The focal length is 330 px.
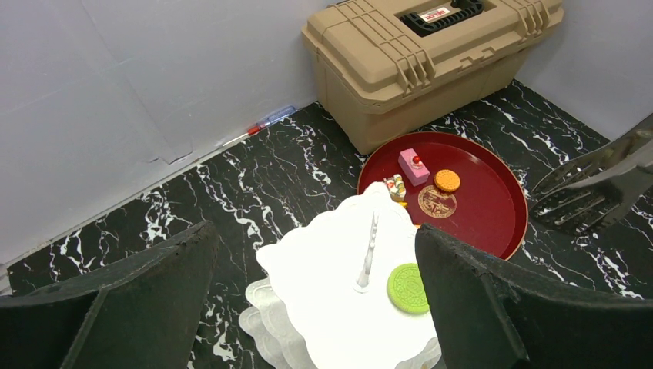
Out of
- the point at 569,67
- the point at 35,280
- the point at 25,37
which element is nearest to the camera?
the point at 25,37

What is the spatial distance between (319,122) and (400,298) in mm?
522

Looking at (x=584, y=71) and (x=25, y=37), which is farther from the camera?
(x=584, y=71)

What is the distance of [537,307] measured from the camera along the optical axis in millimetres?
66

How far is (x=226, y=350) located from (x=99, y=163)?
1.308 ft

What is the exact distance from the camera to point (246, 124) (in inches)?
29.04

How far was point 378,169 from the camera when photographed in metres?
0.665

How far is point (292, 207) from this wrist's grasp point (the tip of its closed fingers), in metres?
0.487

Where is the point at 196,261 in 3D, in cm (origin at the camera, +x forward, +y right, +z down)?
(12.5, -4.6, 2.8)

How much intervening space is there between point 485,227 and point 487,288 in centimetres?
56.8

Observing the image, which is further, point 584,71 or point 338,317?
point 584,71

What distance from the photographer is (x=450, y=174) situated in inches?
25.07

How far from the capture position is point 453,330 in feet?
0.353

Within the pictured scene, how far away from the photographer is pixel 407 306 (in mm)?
281

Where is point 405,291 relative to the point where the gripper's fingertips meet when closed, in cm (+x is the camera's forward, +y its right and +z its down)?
(13.9, 7.6, 7.3)

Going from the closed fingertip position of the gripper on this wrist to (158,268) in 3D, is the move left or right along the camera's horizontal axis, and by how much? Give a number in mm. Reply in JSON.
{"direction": "left", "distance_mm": 45}

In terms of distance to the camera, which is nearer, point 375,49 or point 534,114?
point 375,49

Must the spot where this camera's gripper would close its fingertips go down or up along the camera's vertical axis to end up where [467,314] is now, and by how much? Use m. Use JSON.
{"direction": "down", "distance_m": 0.020}

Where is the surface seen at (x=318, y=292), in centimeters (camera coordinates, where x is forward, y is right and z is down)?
(29.2, -0.2, 9.2)

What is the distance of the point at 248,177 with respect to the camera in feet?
2.207

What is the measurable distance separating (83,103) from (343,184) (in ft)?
1.496

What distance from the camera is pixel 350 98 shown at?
57.4 centimetres

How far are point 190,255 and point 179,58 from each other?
0.537 metres

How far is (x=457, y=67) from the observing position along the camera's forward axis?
55.0 centimetres

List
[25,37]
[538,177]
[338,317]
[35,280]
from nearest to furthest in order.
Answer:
1. [338,317]
2. [25,37]
3. [35,280]
4. [538,177]

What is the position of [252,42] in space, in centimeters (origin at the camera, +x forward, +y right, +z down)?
(61.0, -12.6, -26.7)

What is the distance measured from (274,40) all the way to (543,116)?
1.968 feet
